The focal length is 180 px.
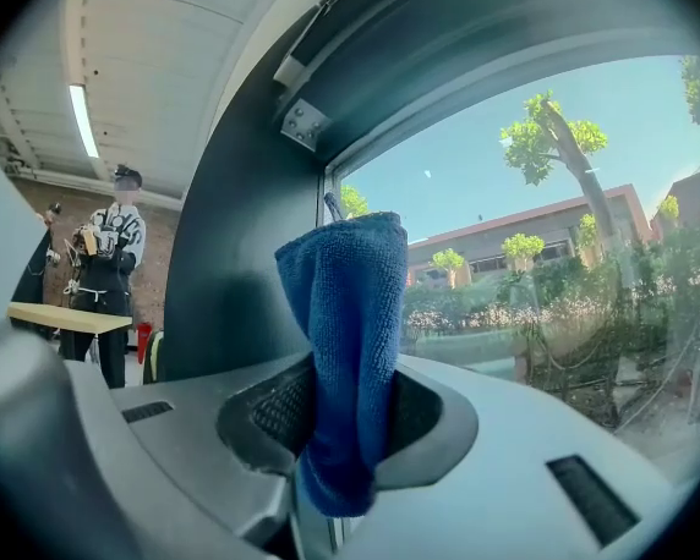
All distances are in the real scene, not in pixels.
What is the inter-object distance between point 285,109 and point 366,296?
0.604ft

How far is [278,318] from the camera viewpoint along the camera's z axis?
138mm

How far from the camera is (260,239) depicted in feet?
0.434

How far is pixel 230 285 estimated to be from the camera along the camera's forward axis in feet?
0.375

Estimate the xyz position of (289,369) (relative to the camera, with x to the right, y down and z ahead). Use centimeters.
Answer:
(-2.8, 4.2, 8.1)

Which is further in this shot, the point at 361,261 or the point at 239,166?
the point at 239,166

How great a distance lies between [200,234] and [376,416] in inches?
5.74

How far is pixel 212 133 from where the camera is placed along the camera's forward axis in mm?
101

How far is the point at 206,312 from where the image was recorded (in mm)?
101

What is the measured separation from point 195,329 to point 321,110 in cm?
20.6

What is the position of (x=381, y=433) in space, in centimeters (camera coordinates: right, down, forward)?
(1.4, 7.4, 7.5)

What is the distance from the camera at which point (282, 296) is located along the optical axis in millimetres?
142

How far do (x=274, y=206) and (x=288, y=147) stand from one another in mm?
71

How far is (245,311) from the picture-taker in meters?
0.120

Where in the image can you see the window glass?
(546,186)

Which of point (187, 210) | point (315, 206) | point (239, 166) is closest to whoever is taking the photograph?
point (187, 210)

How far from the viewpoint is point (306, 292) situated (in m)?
0.095

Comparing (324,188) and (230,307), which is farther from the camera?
(324,188)
